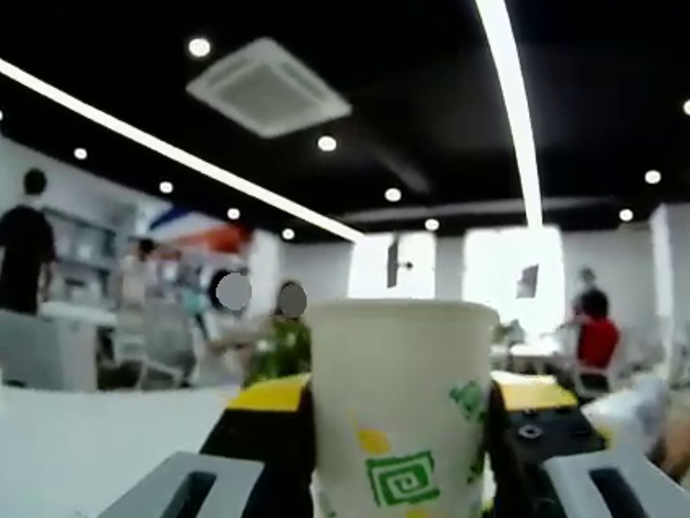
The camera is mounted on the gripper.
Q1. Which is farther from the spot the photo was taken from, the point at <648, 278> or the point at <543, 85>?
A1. That would be the point at <648, 278>.

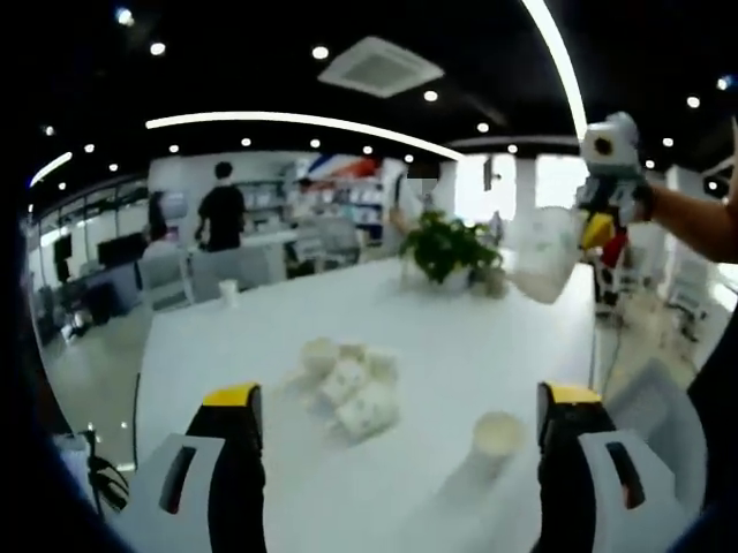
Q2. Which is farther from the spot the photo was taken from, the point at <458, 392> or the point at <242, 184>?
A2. That would be the point at <242, 184>.

